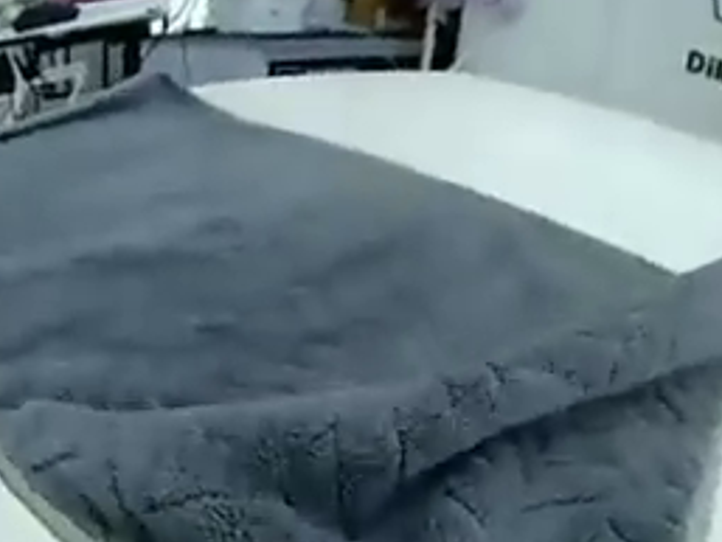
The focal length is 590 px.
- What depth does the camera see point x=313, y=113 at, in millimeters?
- 661 millimeters
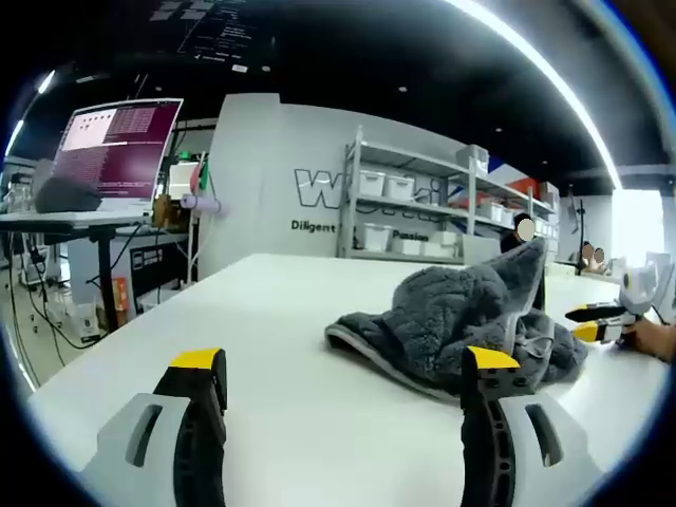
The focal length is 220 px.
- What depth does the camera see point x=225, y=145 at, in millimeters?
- 2180 millimeters
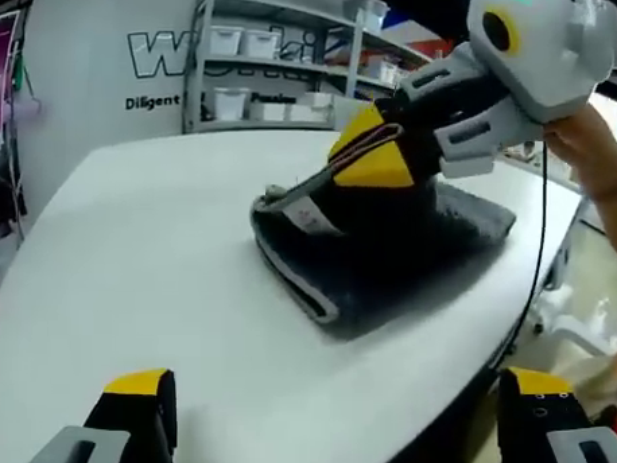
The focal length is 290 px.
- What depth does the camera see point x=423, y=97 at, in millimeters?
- 153 millimeters
